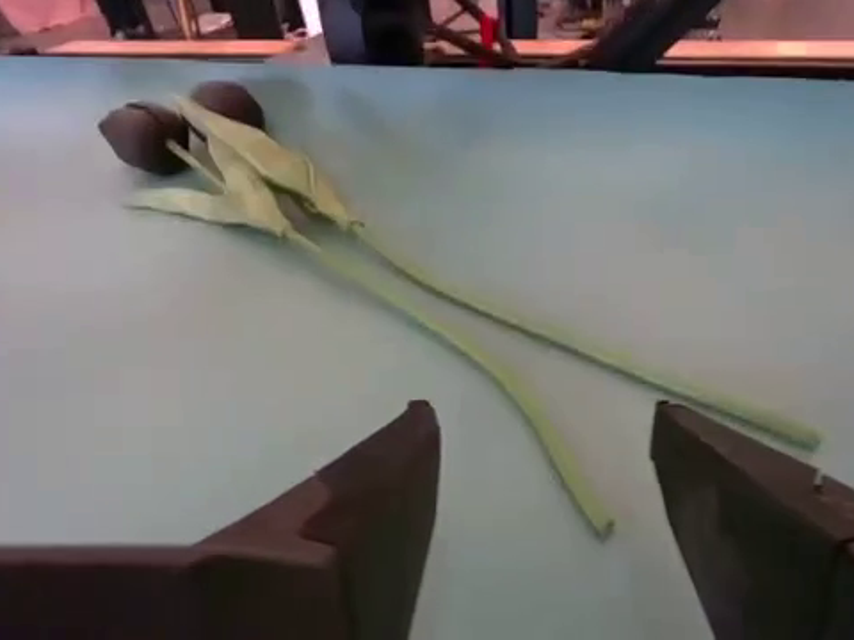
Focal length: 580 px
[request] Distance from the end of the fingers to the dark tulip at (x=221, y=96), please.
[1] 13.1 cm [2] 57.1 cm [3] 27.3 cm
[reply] 3
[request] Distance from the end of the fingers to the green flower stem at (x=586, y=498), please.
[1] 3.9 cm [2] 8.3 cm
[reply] 1
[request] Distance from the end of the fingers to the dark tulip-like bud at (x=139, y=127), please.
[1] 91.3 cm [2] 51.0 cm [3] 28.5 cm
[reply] 3
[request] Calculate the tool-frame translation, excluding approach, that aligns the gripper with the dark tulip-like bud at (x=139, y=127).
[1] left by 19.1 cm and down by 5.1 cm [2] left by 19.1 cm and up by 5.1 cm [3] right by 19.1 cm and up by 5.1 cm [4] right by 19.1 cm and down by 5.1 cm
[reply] 2
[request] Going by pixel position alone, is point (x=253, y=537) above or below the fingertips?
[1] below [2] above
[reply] 1
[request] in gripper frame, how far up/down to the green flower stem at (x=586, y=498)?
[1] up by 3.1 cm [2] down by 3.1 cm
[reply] 2
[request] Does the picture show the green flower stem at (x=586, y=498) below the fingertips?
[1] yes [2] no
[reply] 1
